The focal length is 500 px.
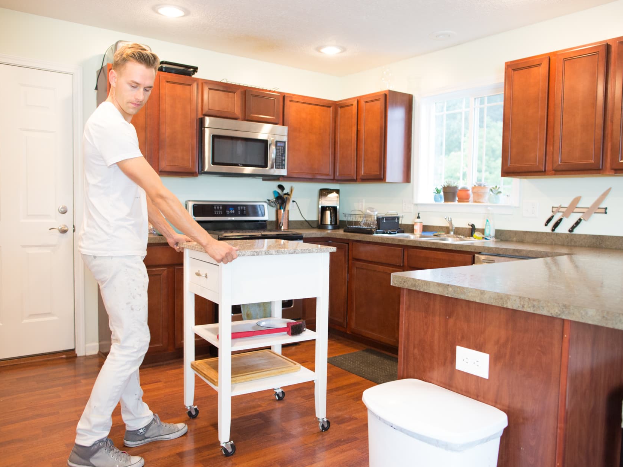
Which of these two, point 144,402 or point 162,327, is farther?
point 162,327

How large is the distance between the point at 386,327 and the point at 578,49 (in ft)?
7.12

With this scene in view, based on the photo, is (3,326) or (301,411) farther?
(3,326)

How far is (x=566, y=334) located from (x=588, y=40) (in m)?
2.71

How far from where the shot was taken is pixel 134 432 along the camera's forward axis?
2.22 m

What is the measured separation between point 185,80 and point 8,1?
3.86 feet

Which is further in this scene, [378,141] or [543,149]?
[378,141]

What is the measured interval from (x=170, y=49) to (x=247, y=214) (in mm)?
1475

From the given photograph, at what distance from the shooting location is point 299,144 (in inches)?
171

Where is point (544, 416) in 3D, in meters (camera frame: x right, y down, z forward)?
(0.59, 0.46, 1.24)

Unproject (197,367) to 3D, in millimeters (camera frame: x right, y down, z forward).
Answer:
(-554, 651, 2409)

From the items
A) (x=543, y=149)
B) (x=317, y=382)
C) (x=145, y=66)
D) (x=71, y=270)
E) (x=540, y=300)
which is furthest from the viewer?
(x=71, y=270)

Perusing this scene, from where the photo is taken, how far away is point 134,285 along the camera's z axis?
202 centimetres

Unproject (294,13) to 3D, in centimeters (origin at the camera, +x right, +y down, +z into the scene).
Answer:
(-11, -147, 333)

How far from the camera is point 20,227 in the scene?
3.49 metres

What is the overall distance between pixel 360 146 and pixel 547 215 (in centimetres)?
167

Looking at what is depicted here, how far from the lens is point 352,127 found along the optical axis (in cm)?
442

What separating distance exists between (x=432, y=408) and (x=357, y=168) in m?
3.29

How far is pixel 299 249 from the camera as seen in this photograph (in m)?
2.27

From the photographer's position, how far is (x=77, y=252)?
3.64 m

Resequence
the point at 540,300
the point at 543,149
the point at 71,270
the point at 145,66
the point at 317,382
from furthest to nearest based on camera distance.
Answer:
1. the point at 71,270
2. the point at 543,149
3. the point at 317,382
4. the point at 145,66
5. the point at 540,300

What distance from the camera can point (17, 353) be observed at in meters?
3.52

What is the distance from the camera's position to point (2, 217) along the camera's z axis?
343cm
